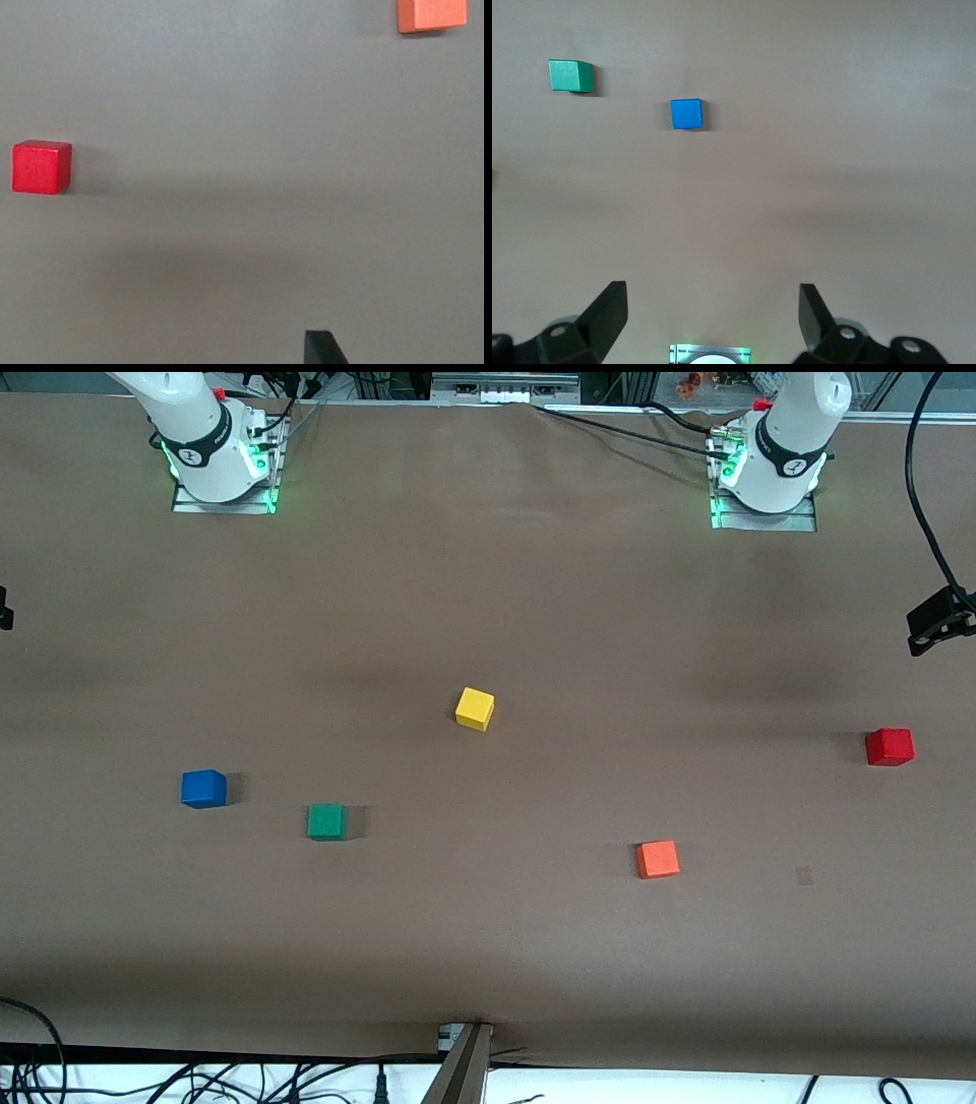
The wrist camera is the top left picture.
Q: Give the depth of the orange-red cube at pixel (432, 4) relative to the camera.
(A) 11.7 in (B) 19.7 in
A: (B) 19.7 in
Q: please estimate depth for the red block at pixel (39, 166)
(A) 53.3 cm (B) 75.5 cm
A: (A) 53.3 cm
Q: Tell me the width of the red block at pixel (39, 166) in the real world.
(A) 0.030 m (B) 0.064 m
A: (B) 0.064 m
